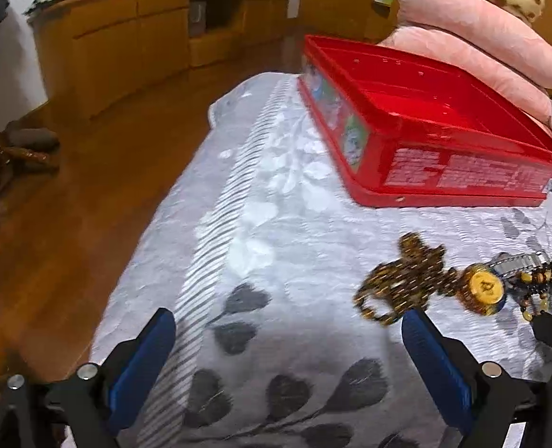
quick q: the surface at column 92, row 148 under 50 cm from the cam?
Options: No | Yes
No
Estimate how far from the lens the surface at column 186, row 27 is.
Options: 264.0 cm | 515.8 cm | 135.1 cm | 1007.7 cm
135.1 cm
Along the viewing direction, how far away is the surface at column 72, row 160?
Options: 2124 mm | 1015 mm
1015 mm
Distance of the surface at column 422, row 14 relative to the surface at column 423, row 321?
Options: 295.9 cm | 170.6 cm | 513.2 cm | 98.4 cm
98.4 cm
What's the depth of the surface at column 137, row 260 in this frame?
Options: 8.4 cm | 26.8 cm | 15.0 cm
15.0 cm
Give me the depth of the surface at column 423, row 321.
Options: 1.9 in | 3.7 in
3.7 in
